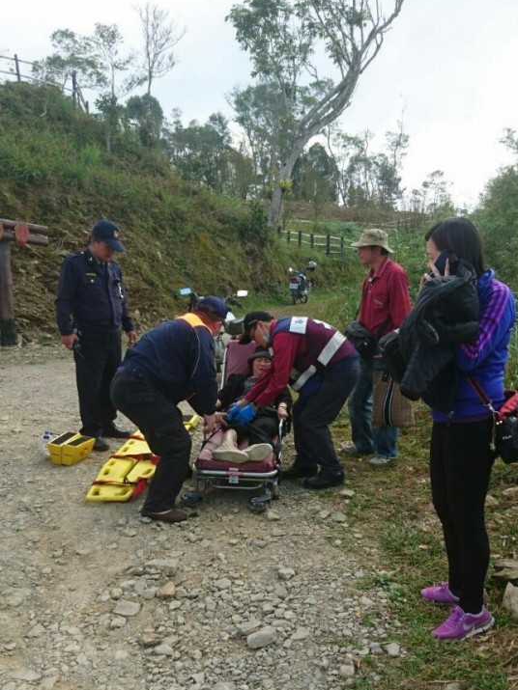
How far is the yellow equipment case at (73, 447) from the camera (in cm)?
488.3
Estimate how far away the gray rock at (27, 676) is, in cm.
260.2
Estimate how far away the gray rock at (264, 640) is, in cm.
282.0
